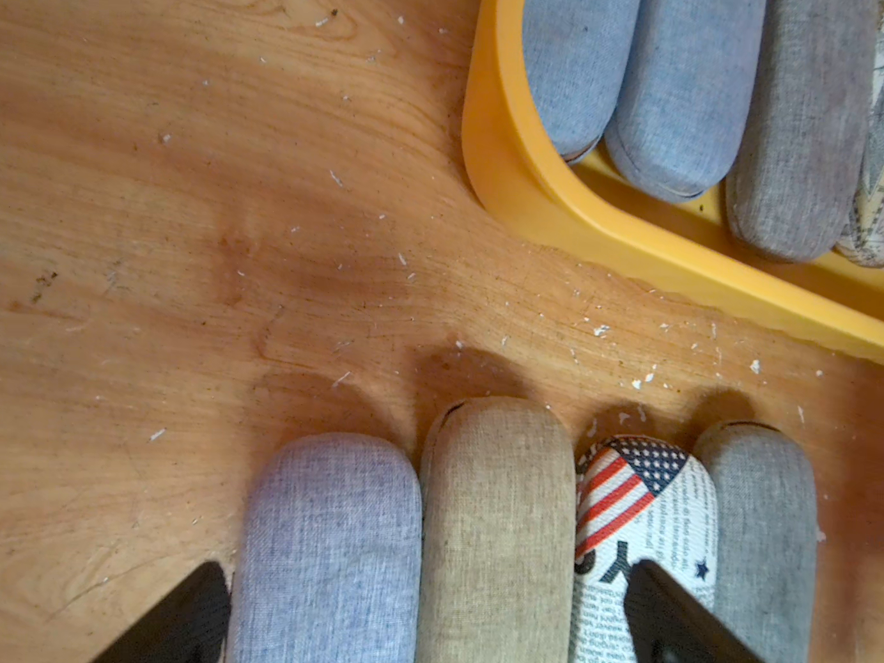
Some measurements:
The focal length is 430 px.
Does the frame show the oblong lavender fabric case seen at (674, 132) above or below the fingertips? The oblong lavender fabric case seen at (674, 132) appears above the fingertips in the frame.
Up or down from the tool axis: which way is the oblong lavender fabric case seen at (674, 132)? It's up.
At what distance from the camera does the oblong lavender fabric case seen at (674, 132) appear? It's about 0.174 metres away.
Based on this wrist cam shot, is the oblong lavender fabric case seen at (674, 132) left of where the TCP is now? nope
